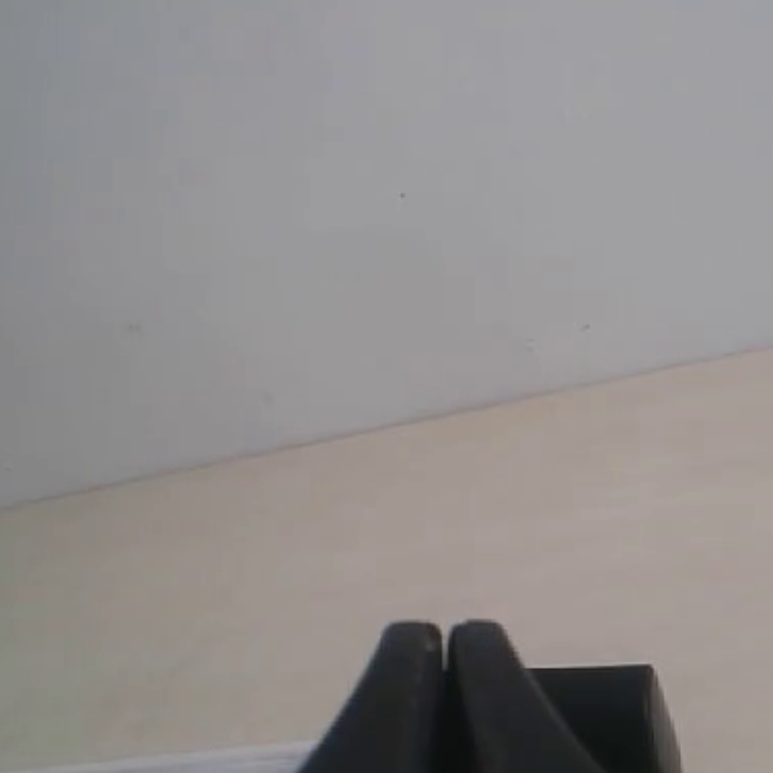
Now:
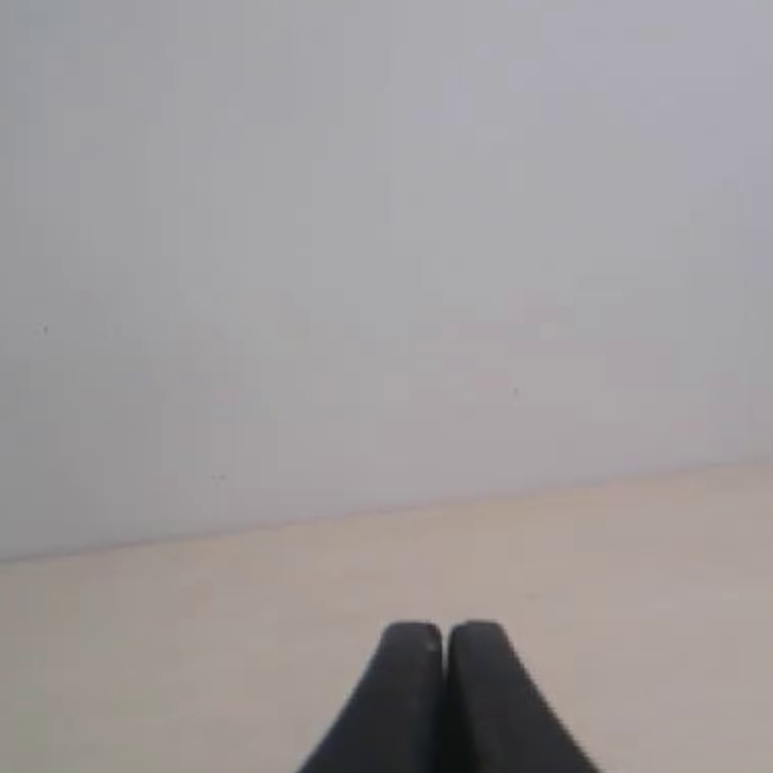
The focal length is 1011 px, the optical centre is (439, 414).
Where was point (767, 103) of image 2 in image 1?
out of view
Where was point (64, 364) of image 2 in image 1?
[424, 227]
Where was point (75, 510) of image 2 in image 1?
[448, 370]
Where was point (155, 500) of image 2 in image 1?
[522, 354]
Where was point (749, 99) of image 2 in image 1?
out of view
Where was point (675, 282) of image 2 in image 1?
out of view
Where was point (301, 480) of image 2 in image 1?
[670, 319]
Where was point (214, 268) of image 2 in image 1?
[561, 101]
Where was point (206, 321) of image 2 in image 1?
[557, 161]
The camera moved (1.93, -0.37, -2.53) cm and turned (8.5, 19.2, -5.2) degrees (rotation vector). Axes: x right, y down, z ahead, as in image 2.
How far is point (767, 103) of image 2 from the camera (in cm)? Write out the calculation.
Match in image 1: out of view, so can't triangulate
Depth ≈ 58.2 cm
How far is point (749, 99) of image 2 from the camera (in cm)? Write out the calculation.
Match in image 1: out of view, so can't triangulate
Depth ≈ 58.0 cm
